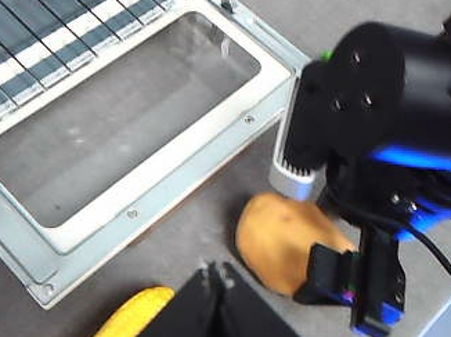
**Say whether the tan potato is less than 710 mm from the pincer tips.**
Yes.

